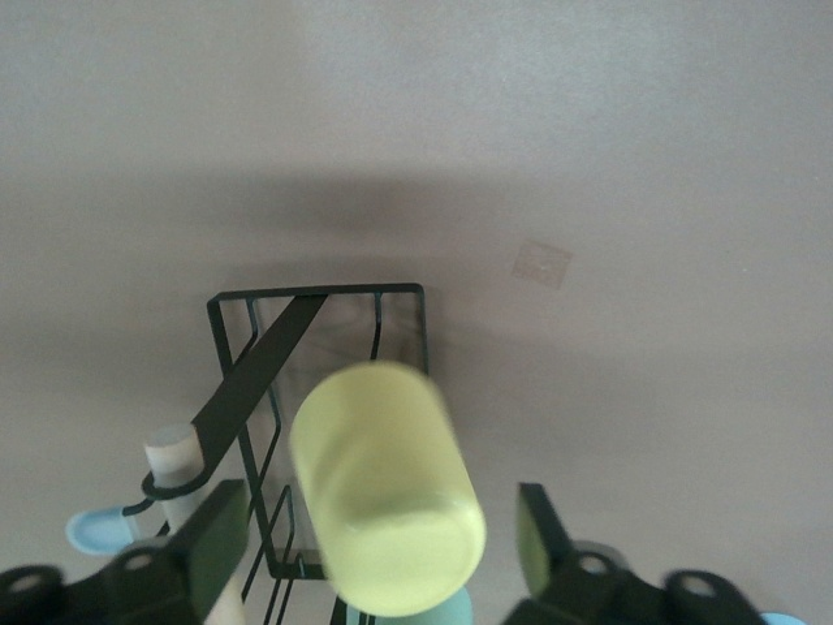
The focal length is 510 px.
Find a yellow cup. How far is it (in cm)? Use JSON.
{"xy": [385, 485], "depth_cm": 17.0}
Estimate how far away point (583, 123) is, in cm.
26.4
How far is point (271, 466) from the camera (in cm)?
35.6
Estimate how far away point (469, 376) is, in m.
0.321
